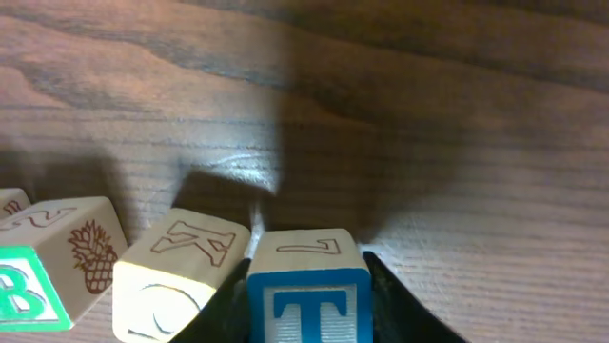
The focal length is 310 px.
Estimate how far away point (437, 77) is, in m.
0.084
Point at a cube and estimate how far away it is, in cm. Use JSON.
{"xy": [172, 270], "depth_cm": 8.2}
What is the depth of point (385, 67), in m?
0.084
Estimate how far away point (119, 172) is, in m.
0.104
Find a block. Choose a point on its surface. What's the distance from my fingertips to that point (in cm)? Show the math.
Where the fingertips would meet: pixel (300, 283), depth ≈ 9.5 cm
Block: pixel (309, 282), depth ≈ 7.5 cm
Ahead = object depth - fingertip depth = 7.5 - 9.5 = -2.0 cm
Right of the fingertips ≈ 0.2 cm
Down from the fingertips ≈ -0.8 cm
Distance = sqrt(ahead^2 + right^2 + down^2) = sqrt((-2.0)^2 + 0.2^2 + (-0.8)^2) = 2.2 cm
